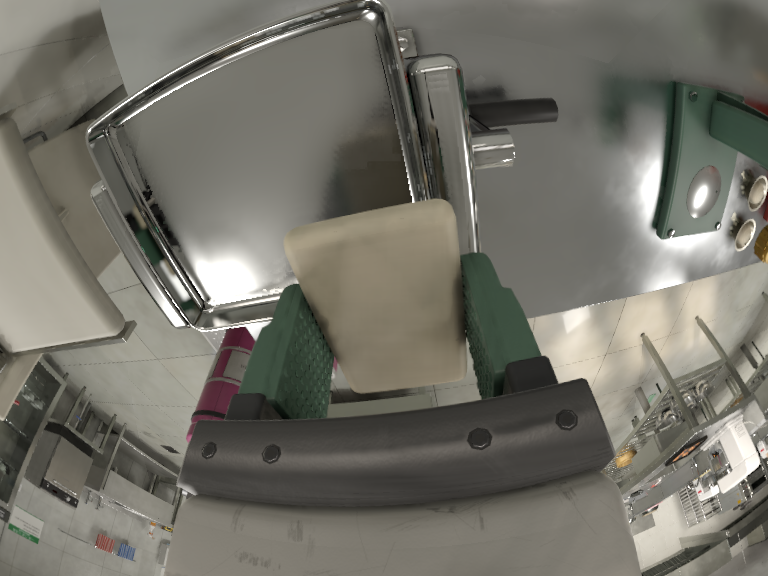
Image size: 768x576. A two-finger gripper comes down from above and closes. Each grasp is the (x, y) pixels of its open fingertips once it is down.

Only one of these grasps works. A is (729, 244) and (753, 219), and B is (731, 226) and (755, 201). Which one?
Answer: A

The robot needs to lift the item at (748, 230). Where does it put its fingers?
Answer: [[730, 250], [751, 213]]

